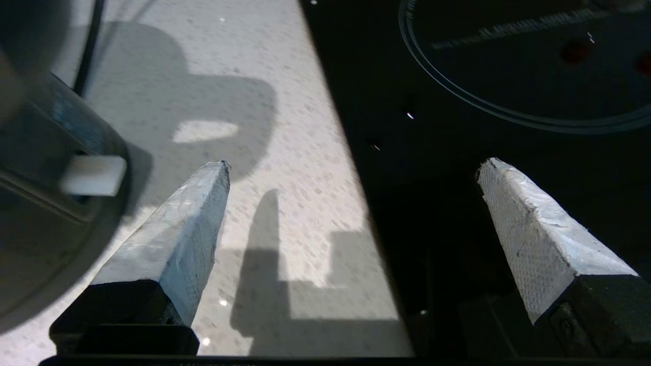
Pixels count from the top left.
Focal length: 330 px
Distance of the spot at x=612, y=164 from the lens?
18.4 centimetres.

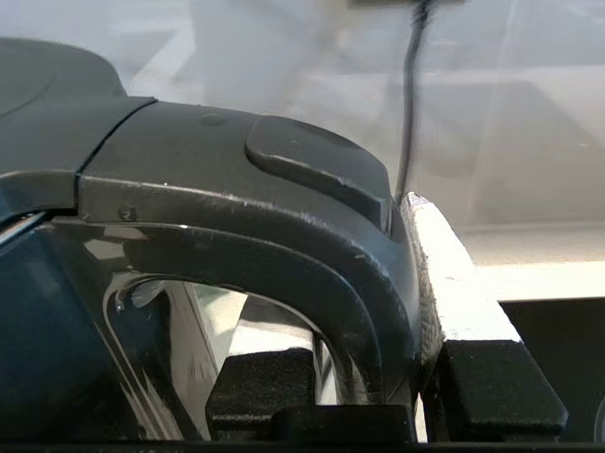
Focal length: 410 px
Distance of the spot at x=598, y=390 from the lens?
32.4 centimetres.

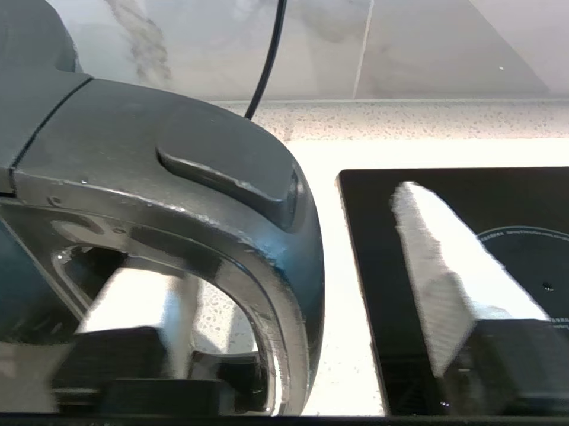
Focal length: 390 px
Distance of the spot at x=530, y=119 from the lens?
46.2 centimetres.

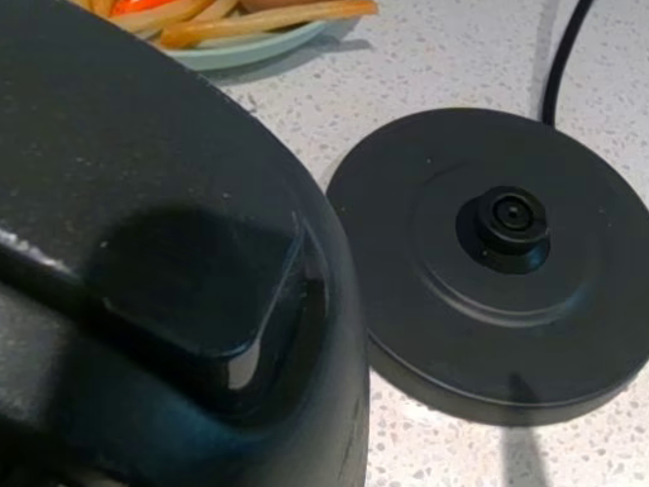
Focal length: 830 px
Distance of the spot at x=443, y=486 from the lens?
27.6 centimetres.

